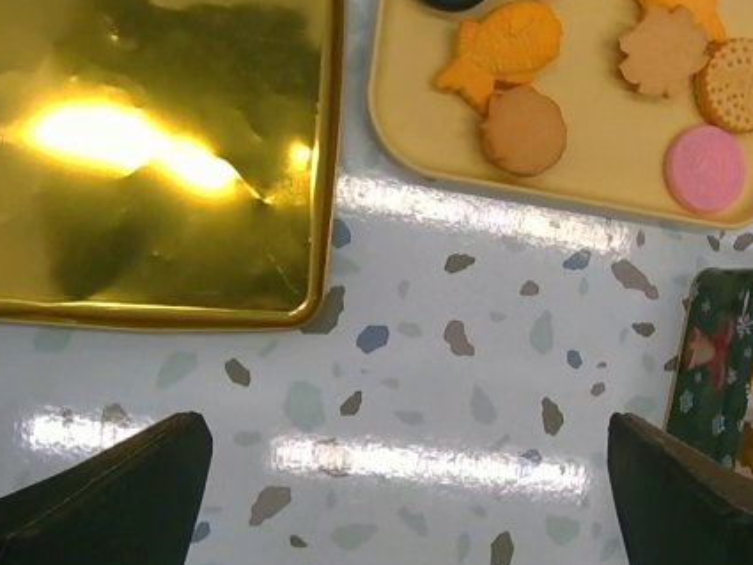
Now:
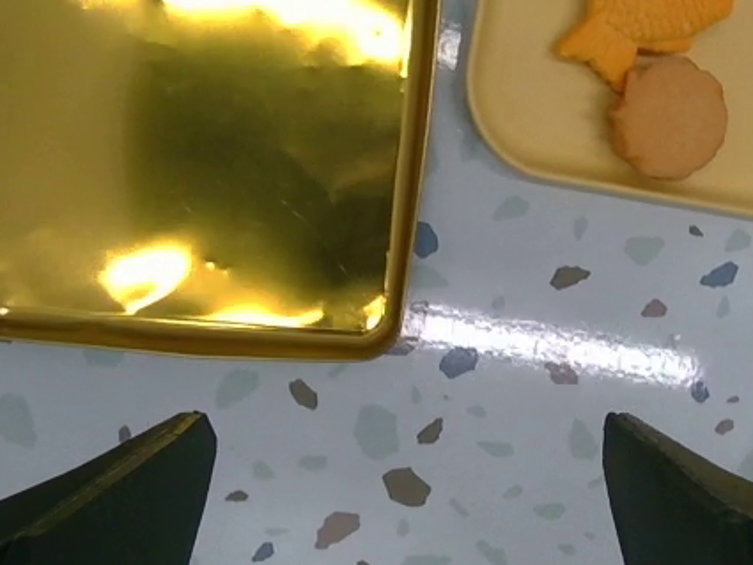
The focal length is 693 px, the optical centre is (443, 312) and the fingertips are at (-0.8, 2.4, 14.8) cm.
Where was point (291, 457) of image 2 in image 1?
[226, 434]
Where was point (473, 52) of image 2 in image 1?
[372, 82]
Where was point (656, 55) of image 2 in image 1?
[508, 87]
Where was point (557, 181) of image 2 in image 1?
[444, 179]
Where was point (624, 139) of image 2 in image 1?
[491, 144]
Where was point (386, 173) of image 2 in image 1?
[306, 179]
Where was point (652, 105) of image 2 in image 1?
[510, 119]
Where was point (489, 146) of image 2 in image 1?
[389, 152]
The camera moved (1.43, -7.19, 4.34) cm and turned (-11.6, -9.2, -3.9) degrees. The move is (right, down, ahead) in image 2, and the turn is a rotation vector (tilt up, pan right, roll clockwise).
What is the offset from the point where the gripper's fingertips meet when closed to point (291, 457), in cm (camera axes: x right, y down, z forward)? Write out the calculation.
Match in image 1: (226, 434)
Lens distortion: small
Without the rotation = (226, 434) rotated by (11.6, 9.2, 3.9) degrees = (343, 280)
Disparity in y = 280 - 457 = -177 px
Pixels from centre = 280 - 312 = -32 px
Depth = (focal length · move down - pixels from centre · move ahead) / disparity = (693 · (-7.19) - (-32) · 4.34) / (-177) = (-4982.67 - (-138.88)) / (-177) = -4843.79 / (-177) = 27.4 cm
Right of the camera = (x - centre x) · depth / focal length = (291 - 443) · 27.4 / 693 = -6.0 cm
Down from the camera = (y - centre y) · depth / focal length = (457 - 312) · 27.4 / 693 = 5.7 cm
Offset = (right, down, depth) - fingertips = (-6.0, 5.7, 27.4) - (-0.8, 2.4, 14.8) = (-5.2, 3.3, 12.6) cm
Would closing now pinch that exact spot? no
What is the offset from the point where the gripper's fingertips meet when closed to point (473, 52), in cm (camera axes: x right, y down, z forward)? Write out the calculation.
Match in image 1: (372, 82)
Lens distortion: small
Without the rotation = (372, 82) rotated by (11.6, 9.2, 3.9) degrees = (505, -88)
Disparity in y = -88 - 52 = -140 px
Pixels from centre = -88 - 312 = -400 px
Depth = (focal length · move down - pixels from centre · move ahead) / disparity = (693 · (-7.19) - (-400) · 4.34) / (-140) = (-4982.67 - (-1736)) / (-140) = -3246.67 / (-140) = 23.2 cm
Right of the camera = (x - centre x) · depth / focal length = (473 - 443) · 23.2 / 693 = 1.0 cm
Down from the camera = (y - centre y) · depth / focal length = (52 - 312) · 23.2 / 693 = -8.7 cm
Offset = (right, down, depth) - fingertips = (1.0, -8.7, 23.2) - (-0.8, 2.4, 14.8) = (1.8, -11.1, 8.4) cm
Would closing now pinch that exact spot? no
